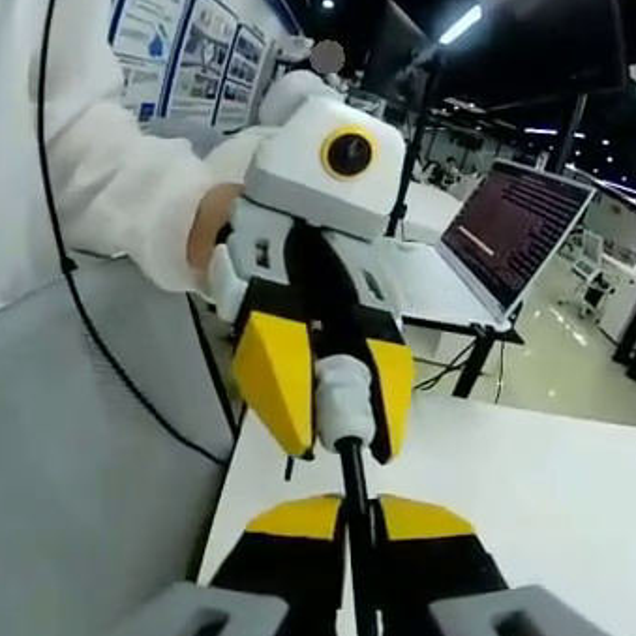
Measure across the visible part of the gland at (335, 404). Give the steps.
Actual size ≈ 1.7 cm
Edges: (316, 404), (370, 404)
Size in pixels = 370 - 316 = 54 px
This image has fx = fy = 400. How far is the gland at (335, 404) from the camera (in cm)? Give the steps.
Depth = focal length · actual size / size in pixels = 400 · 1.7 / 54 = 12.6 cm
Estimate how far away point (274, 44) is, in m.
3.37
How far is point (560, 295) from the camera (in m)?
4.34
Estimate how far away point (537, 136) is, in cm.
438.7
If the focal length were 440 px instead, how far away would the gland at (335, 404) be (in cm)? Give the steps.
Depth = focal length · actual size / size in pixels = 440 · 1.7 / 54 = 13.9 cm
